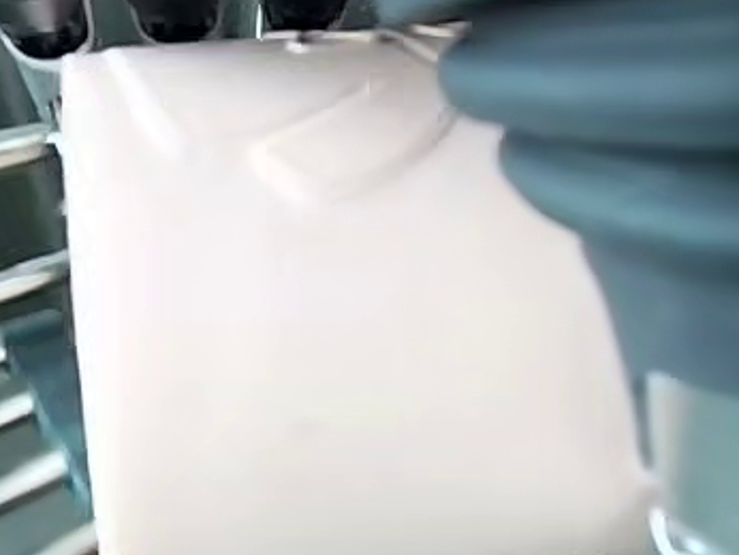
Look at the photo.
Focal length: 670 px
[request] how far away is the spot at pixel <176, 541> from the camera in this shot
Roughly is fine.
[reply] 79 mm
[request] distance from the spot at pixel <468, 329> to the spot at pixel <374, 116>? Roughly is fine.
[reply] 27 mm
[request] Estimate the true distance between the spot at pixel <176, 541> and the spot at pixel <680, 150>. Roughly is fine.
[reply] 67 mm
[request] Can you measure the spot at pixel <720, 383> to the spot at pixel <225, 438>? Roughly is fine.
[reply] 53 mm
[request] Can you tell if the spot at pixel <112, 188> is more than 100 mm away from the camera? Answer yes or no.
[reply] no
